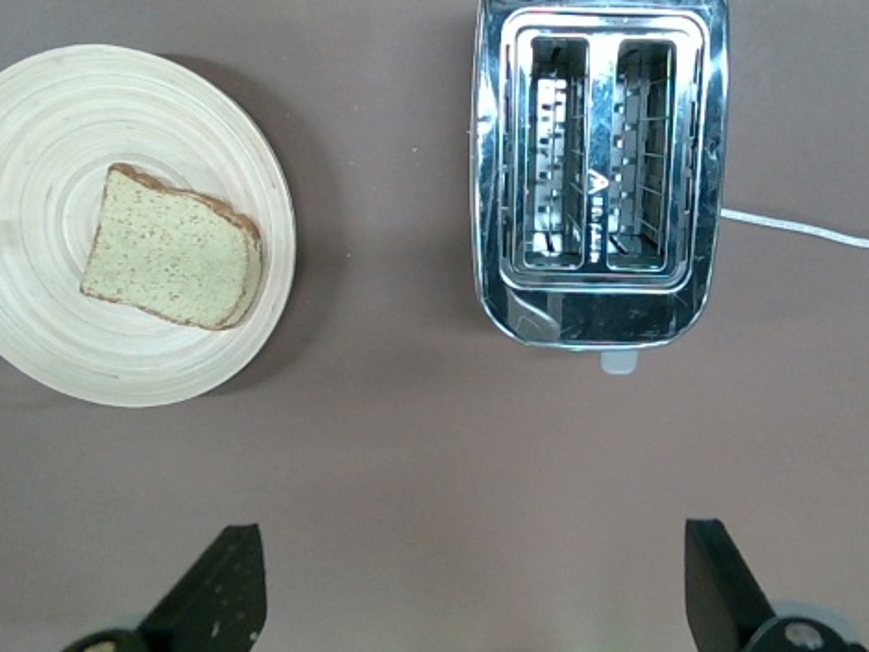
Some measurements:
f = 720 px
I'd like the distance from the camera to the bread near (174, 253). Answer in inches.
Depth: 23.7 inches.
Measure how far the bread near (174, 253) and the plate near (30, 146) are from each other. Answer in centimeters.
About 15.4 centimeters apart.
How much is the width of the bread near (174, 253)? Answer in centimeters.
Around 14.8 centimeters across.
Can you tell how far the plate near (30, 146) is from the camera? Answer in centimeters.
Depth: 60.2 centimeters.
